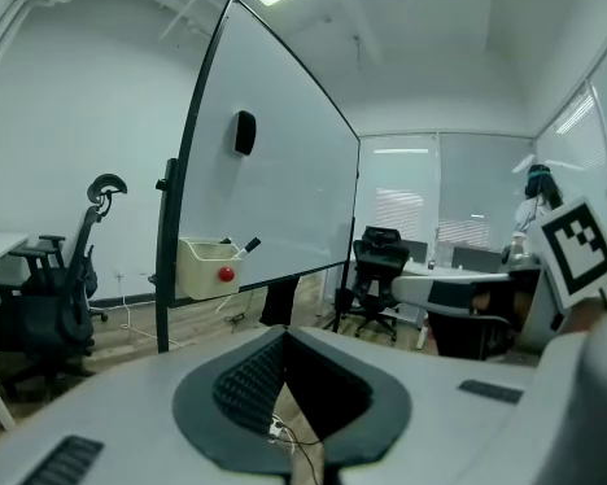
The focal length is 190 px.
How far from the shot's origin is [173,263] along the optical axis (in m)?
0.367

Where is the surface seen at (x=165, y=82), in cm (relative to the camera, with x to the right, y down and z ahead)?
(-144.6, -172.2, 140.4)

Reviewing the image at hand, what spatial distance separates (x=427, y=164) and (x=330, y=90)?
1985mm

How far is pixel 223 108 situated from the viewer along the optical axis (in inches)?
15.79

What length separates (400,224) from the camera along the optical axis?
2326 mm

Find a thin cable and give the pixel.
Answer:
(301,448)

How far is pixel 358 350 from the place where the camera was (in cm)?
8.0

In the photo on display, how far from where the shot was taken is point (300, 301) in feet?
8.700

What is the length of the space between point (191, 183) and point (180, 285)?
0.226m

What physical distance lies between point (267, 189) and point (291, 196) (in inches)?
5.14

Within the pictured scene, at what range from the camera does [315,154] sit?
82.1cm

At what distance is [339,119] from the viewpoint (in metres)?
0.990

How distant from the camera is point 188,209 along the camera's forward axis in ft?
1.258

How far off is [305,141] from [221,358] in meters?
0.808

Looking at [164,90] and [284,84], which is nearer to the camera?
[284,84]

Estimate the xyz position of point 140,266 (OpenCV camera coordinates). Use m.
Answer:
(-1.725, 0.283, 1.684)

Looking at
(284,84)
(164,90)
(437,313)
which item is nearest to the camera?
(437,313)

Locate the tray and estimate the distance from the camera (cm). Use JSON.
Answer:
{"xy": [202, 262], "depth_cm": 33.3}

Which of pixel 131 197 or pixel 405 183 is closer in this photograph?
pixel 131 197
